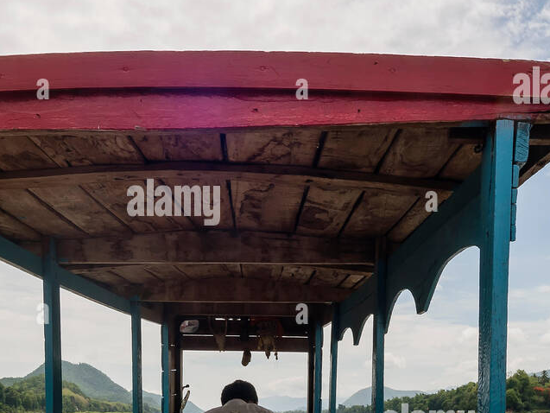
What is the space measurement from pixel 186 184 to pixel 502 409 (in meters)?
1.79

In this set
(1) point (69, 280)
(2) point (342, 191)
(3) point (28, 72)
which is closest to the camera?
(3) point (28, 72)

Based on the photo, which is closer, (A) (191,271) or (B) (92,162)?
(B) (92,162)

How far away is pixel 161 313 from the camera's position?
8378 millimetres

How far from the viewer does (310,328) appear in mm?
9400

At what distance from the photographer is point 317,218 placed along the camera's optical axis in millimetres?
3955

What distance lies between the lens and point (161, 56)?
83.4 inches

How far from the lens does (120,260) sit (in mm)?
4358

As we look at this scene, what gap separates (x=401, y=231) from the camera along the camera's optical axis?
4179mm

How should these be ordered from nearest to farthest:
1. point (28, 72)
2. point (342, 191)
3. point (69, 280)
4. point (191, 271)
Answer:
1. point (28, 72)
2. point (342, 191)
3. point (69, 280)
4. point (191, 271)

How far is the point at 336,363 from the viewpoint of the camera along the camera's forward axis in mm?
8256

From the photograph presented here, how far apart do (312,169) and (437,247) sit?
0.67 m

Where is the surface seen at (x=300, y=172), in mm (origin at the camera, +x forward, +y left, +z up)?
(3008, -104, 149)

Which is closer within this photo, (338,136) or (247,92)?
(247,92)

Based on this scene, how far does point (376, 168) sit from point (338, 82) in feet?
2.85

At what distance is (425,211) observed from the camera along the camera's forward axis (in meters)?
3.61

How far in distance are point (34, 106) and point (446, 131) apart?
1.40m

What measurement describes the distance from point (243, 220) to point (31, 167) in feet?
5.22

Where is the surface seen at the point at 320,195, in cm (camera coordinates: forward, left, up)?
(347, -22, 5)

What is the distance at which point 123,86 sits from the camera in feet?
6.92

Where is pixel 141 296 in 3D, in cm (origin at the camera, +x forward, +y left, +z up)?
(651, 133, -90)

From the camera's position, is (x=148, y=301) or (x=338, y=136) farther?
(x=148, y=301)

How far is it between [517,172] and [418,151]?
520 mm
